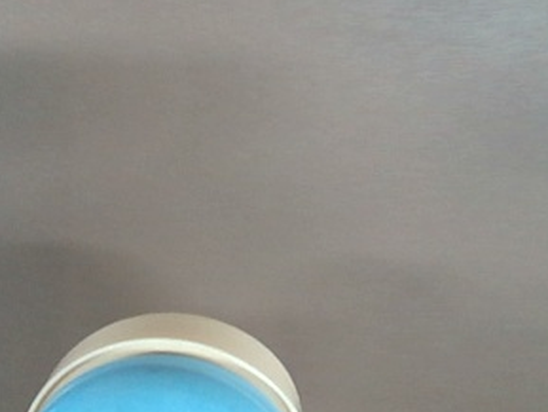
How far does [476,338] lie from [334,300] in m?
0.049

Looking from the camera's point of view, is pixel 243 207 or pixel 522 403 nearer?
pixel 243 207

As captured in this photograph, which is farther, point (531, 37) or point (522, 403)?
point (522, 403)

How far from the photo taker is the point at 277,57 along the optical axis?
0.742 feet

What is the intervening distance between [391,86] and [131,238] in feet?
0.312

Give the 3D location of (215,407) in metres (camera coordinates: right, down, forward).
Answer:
(-0.011, 0.035, 0.129)

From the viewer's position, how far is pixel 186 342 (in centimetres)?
14.1

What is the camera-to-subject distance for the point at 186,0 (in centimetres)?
22.1

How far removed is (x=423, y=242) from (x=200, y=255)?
0.237 ft

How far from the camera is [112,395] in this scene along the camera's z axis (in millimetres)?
127

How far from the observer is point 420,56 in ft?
0.749

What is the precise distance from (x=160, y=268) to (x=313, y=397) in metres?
0.069

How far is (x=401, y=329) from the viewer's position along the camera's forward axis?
0.248 metres

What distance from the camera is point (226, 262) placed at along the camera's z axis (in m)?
0.240

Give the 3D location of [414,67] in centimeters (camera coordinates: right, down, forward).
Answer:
(4.2, -4.2, 22.9)

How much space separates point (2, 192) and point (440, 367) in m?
0.156

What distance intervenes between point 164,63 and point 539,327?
0.150 meters

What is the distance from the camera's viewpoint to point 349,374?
0.823 ft

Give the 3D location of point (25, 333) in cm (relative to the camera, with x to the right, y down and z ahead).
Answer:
(-8.4, 4.3, 24.2)

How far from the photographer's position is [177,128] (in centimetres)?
22.9
